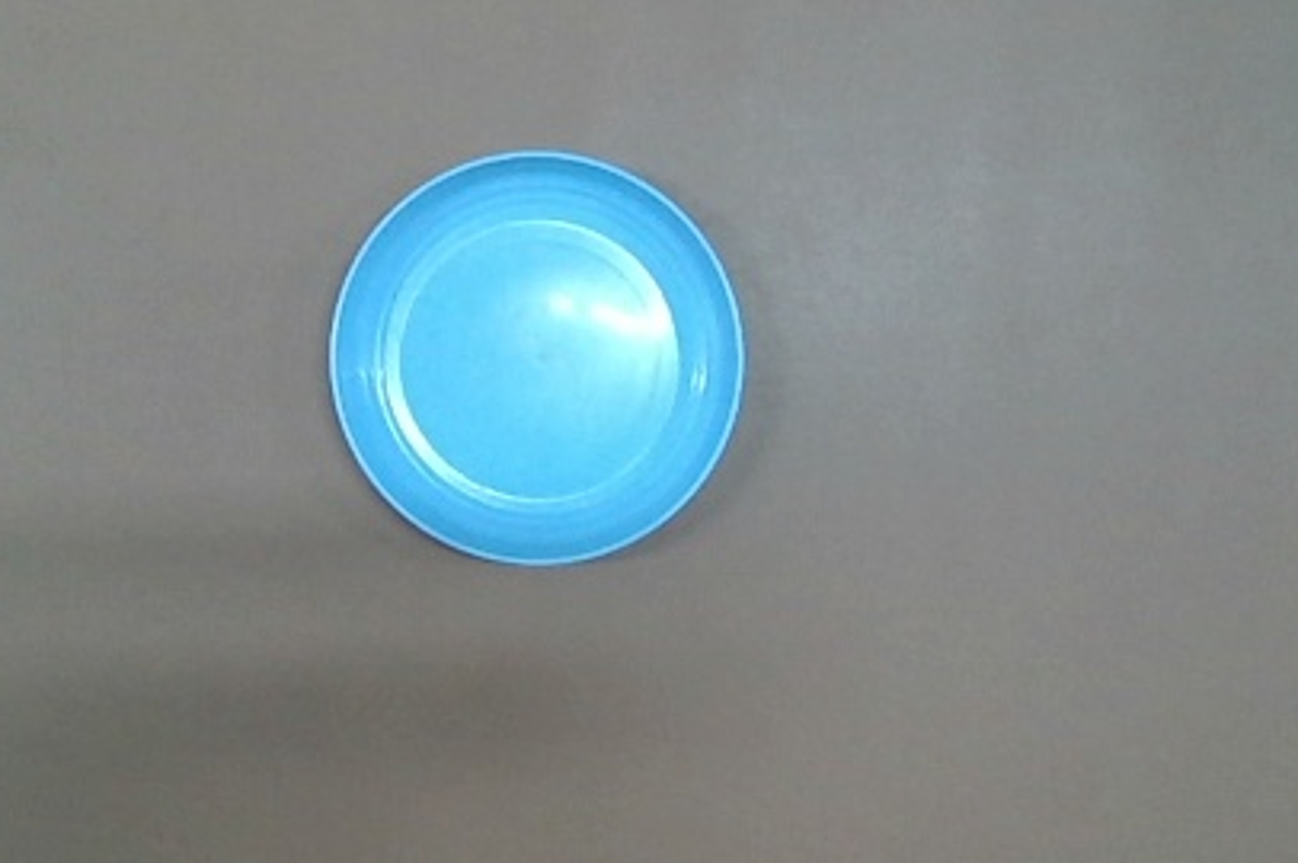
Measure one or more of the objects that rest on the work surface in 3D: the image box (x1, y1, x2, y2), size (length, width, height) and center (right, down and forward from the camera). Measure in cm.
1. blue plate: [329, 153, 745, 566], [19.3, 19.3, 1.8], [-5.3, -3.5, 60.7] cm

